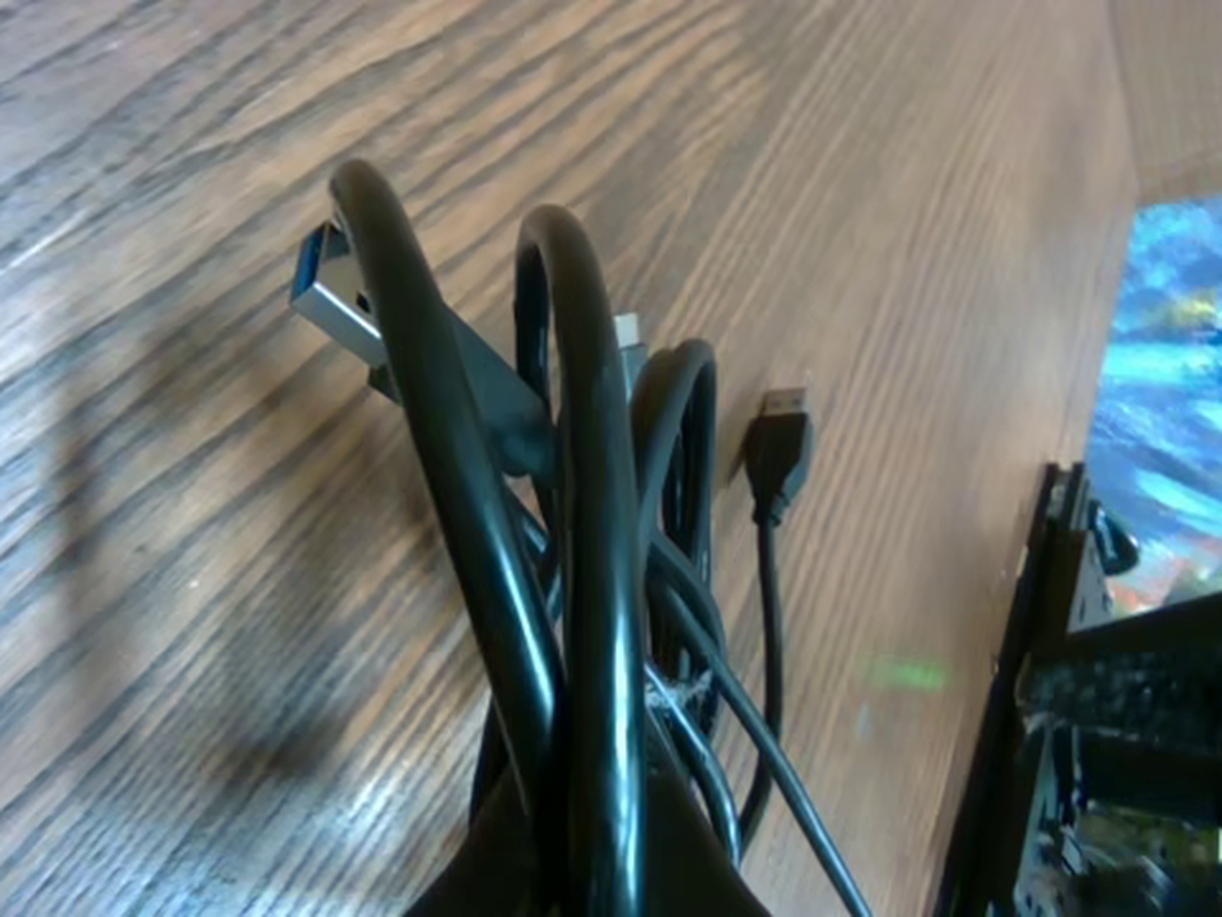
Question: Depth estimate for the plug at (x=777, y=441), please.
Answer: around 23.8 cm

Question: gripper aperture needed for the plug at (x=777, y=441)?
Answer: around 1.9 cm

